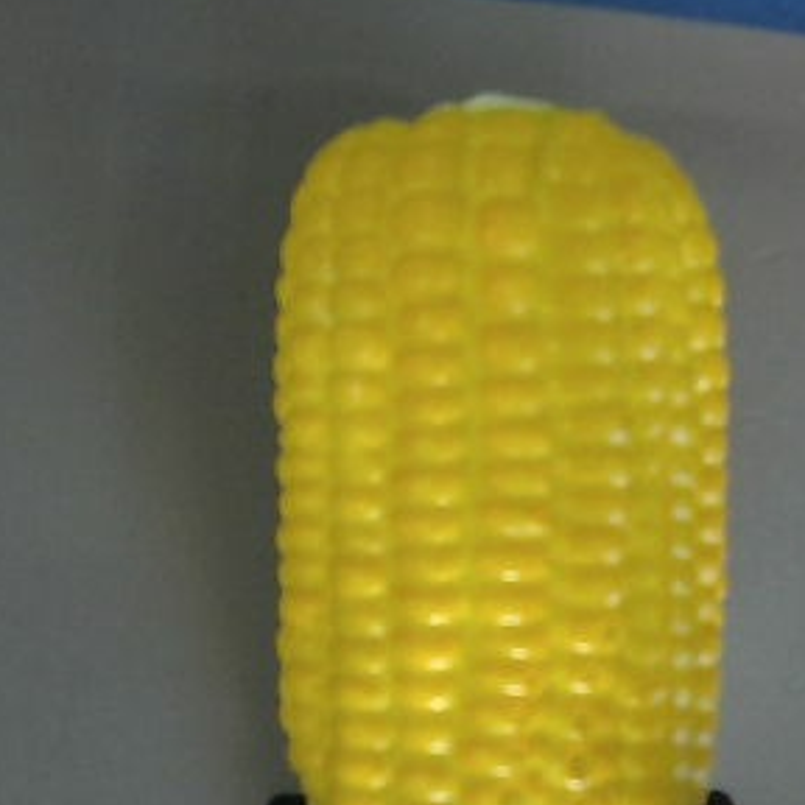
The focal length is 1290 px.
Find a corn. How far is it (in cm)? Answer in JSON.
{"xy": [501, 361], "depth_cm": 13.1}
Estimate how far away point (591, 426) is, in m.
0.132
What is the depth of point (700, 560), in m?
0.137
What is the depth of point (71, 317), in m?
0.165
